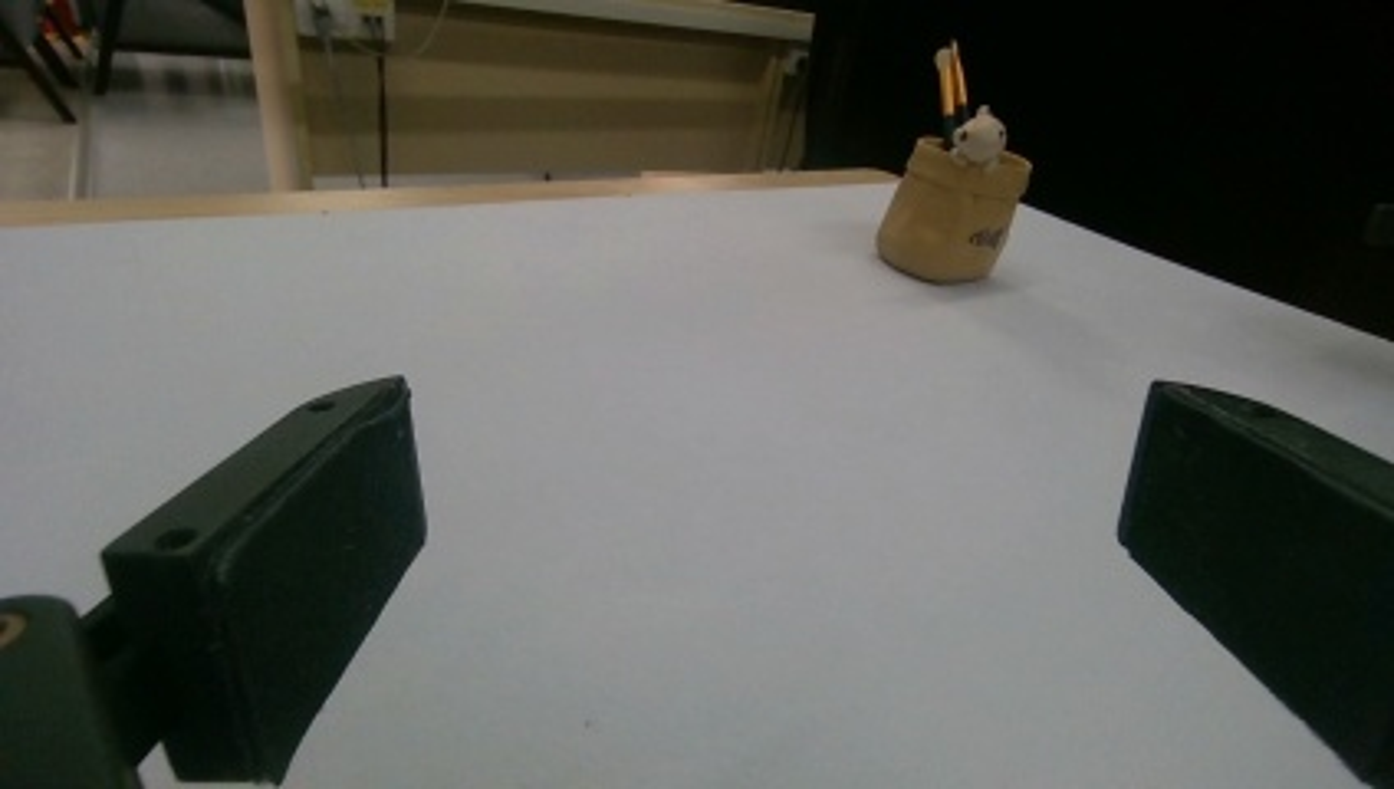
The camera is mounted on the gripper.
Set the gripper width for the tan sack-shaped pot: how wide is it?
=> 7.5 centimetres
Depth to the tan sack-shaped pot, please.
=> 43.6 centimetres
